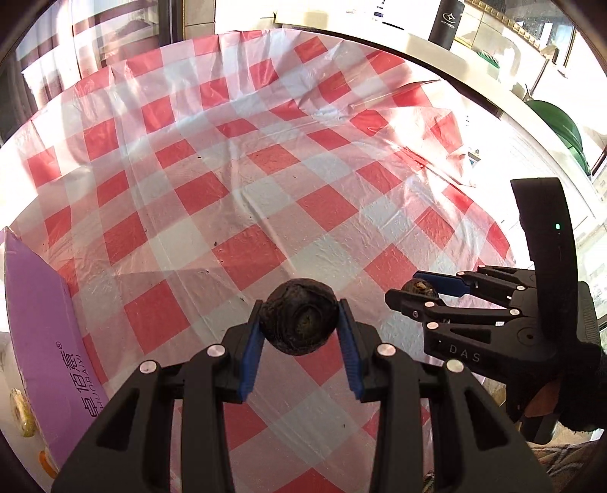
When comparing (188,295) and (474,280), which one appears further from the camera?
(188,295)

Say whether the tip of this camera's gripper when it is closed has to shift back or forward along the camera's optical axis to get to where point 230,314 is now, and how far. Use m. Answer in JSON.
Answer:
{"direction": "forward", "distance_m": 0.065}

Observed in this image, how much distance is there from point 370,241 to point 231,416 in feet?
0.746

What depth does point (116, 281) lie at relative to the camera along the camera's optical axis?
190mm

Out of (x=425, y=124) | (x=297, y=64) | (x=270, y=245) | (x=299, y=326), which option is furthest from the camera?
(x=297, y=64)

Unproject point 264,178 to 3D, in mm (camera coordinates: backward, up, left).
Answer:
(-288, 91, 48)

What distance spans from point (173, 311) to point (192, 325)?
2.4cm

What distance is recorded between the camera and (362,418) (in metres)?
0.161

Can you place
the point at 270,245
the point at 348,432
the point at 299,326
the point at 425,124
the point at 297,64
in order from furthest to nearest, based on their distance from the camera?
the point at 297,64 → the point at 425,124 → the point at 270,245 → the point at 348,432 → the point at 299,326

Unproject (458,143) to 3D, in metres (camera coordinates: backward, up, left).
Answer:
(-0.293, 0.174, -0.256)

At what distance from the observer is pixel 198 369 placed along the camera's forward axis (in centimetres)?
6.6

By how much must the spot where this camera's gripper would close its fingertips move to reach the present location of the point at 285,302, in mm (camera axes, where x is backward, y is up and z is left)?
(29, 11, 7)

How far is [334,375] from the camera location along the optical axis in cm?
18.0

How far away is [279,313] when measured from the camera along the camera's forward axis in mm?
100

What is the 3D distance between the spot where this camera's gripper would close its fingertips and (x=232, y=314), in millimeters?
93

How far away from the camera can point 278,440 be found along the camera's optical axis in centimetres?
14.4

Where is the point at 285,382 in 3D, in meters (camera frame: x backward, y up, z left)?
(-0.173, -0.110, 0.014)

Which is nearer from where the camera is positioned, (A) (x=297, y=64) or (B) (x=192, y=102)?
(B) (x=192, y=102)

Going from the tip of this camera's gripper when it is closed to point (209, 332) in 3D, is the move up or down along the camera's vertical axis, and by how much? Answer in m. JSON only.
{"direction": "down", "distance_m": 0.038}

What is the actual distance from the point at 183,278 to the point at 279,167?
188 mm

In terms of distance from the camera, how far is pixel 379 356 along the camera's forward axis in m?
0.073

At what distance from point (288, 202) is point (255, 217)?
44 mm

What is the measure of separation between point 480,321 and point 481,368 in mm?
35

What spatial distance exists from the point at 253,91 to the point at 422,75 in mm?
314

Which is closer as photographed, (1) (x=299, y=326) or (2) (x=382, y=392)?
(2) (x=382, y=392)

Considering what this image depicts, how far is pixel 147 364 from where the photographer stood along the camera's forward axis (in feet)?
0.211

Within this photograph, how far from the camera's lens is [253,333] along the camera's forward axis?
93 millimetres
